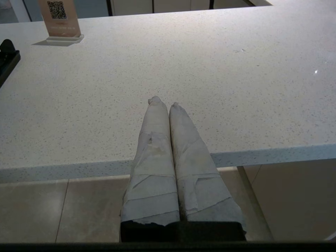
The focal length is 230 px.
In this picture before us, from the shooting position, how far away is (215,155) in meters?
0.333

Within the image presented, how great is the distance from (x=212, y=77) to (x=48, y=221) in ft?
3.829

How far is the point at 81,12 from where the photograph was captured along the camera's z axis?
168.5cm

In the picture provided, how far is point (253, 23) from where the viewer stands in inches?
25.89

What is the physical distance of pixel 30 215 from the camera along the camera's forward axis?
1.158m

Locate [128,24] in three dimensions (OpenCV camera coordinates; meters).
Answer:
(-0.121, -0.306, 0.670)

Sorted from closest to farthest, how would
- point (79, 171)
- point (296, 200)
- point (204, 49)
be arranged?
point (79, 171) → point (204, 49) → point (296, 200)

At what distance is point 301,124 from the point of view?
1.243 feet

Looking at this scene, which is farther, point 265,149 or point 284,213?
point 284,213

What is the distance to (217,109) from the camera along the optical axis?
0.398 m

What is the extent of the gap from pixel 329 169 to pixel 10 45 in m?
0.892

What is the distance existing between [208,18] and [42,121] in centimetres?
56.2

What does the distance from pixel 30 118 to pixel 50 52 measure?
24.7 cm

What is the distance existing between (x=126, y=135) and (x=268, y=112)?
0.797 feet

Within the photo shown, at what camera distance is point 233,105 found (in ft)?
1.334

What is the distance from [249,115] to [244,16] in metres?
0.455

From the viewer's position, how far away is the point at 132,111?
39.2 centimetres

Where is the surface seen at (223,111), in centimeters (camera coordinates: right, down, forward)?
(9.3, -2.4, 39.4)

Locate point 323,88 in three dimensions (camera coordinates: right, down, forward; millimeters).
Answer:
(290, -71, 447)

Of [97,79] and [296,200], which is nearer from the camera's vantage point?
[97,79]

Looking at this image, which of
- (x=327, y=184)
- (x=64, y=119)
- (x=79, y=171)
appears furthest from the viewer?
(x=327, y=184)

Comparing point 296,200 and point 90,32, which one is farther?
point 296,200

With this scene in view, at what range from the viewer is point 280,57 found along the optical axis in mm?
524
